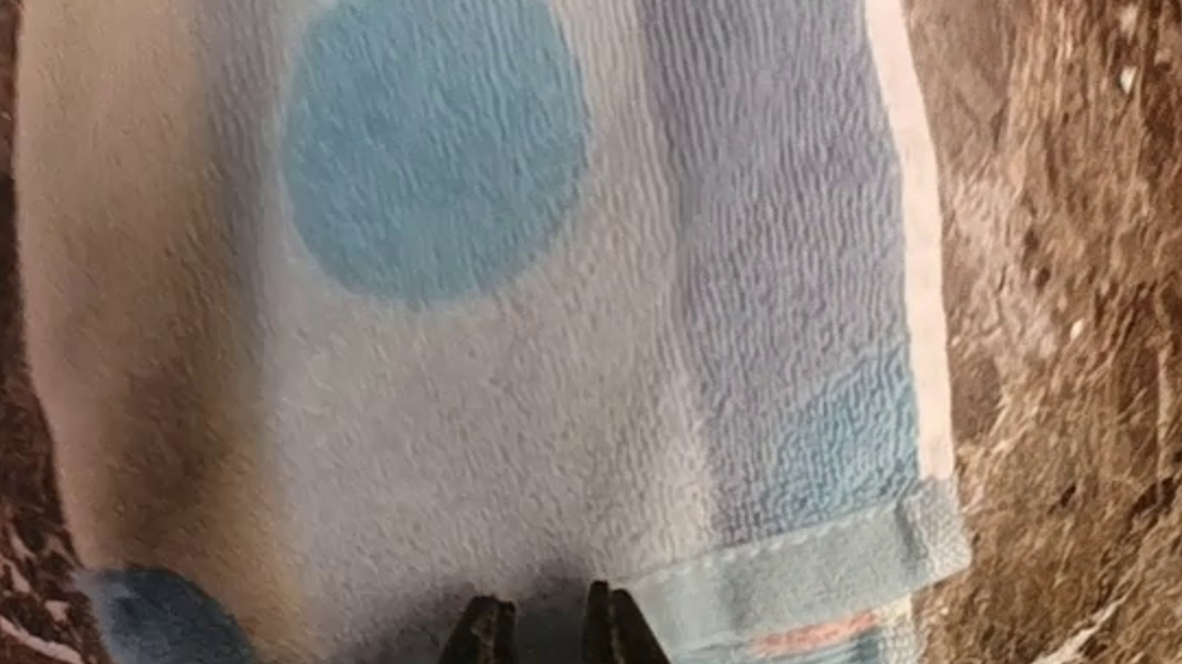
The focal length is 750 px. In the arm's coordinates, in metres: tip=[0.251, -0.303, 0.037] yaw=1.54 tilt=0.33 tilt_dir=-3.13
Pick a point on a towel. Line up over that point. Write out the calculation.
Towel: pixel (477, 169)
Where the gripper would land: (552, 576)
Error right in the image ≈ -0.009 m
Error up in the image ≈ 0.061 m
Image right, in the arm's axes = (cos(yaw), sin(yaw)) = (cos(1.54), sin(1.54)) = (0.031, 1.000)
Image up, in the arm's axes = (-sin(yaw), cos(yaw)) = (-1.000, 0.031)
Move = error right · image right + error up · image up = -0.009 · (0.031, 1.000) + 0.061 · (-1.000, 0.031) = (-0.061, -0.007) m
New position = tip + move = (0.251, -0.303) + (-0.061, -0.007) = (0.190, -0.310) m
Distance to move = √((-0.061)² + (-0.007)²) = 0.061 m
Already lined up (within 0.02 m)? 0.061 ≥ 0.02, so no
